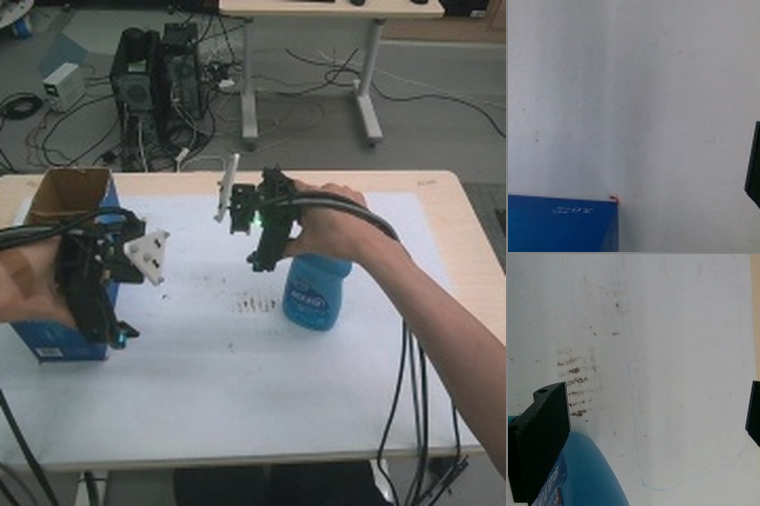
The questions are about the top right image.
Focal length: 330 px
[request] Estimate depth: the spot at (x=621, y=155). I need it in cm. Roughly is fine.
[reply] The camera is 30 centimetres from the spot at (x=621, y=155).
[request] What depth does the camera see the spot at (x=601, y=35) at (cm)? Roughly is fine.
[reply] Roughly 29 centimetres.
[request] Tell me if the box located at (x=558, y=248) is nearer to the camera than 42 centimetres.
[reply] yes
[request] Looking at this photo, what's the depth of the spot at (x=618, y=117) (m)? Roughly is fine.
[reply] The depth is 0.30 metres.
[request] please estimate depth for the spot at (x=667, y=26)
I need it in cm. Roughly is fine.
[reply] It's about 28 centimetres away.
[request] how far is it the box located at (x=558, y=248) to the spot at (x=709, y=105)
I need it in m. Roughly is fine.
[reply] I get 0.17 metres.
